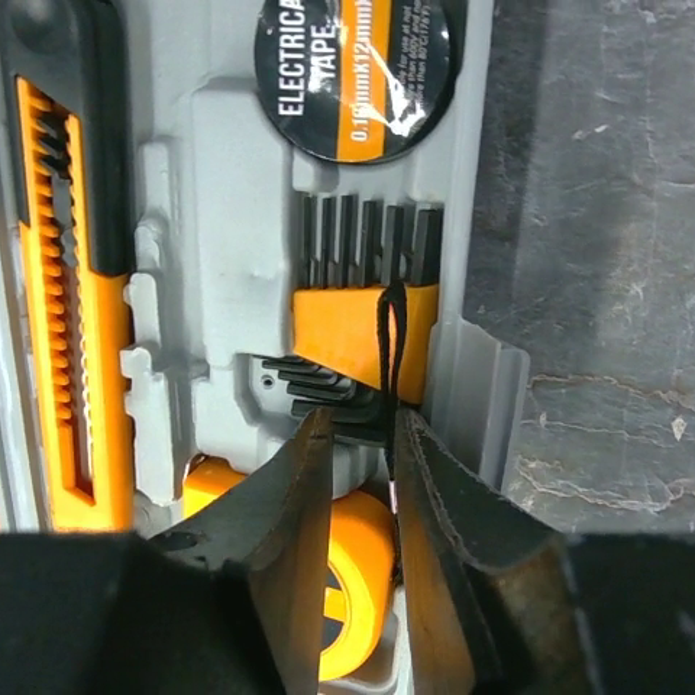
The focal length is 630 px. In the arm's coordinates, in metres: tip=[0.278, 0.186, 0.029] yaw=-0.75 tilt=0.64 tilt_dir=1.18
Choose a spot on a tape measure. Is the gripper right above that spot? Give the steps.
Tape measure: pixel (361, 521)
Where the gripper would land: (369, 414)
Error right in the picture ≈ 0.000 m
Error up in the picture ≈ -0.026 m
Picture right, in the arm's axes = (cos(yaw), sin(yaw)) = (cos(-0.75), sin(-0.75)) = (0.732, -0.682)
Picture up, in the arm's axes = (-sin(yaw), cos(yaw)) = (0.682, 0.732)
Move = error right · picture right + error up · picture up = 0.000 · (0.732, -0.682) + (-0.026) · (0.682, 0.732) = (-0.018, -0.019) m
New position = tip + move = (0.278, 0.186) + (-0.018, -0.019) = (0.260, 0.167) m
Distance to move = √((-0.018)² + (-0.019)²) = 0.026 m
Lined up (within 0.02 m)? 0.026 ≥ 0.02, so no
